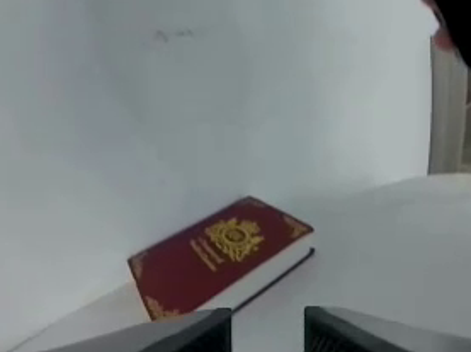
Q1. How long is the red book, measured along its longest visible side? Answer in mm. Tell me briefly.
A1. Roughly 218 millimetres at its longest.

